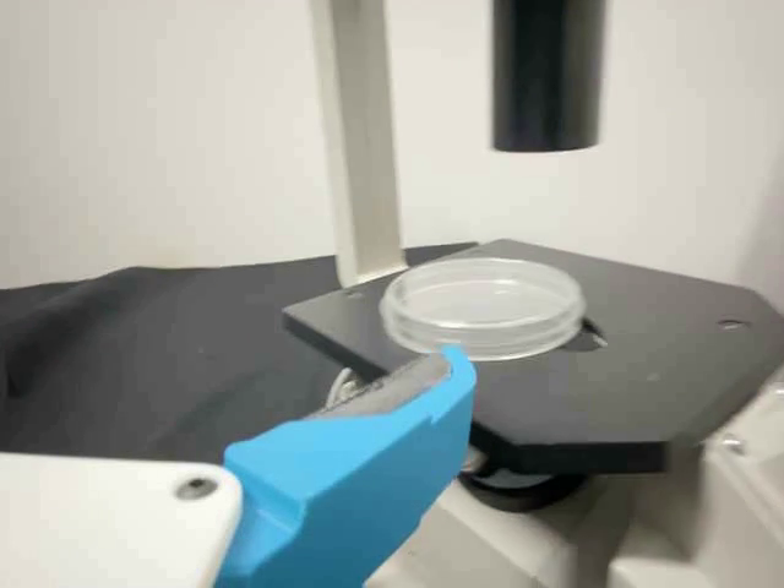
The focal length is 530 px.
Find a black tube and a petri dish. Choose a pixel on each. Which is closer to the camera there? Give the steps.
Black tube: at (548, 39), depth ≈ 20.4 cm
Petri dish: at (505, 309), depth ≈ 23.8 cm
Depths: 20.4 < 23.8
Closer: black tube
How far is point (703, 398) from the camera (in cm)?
17.6
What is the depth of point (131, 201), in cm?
82.1
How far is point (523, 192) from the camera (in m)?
0.589
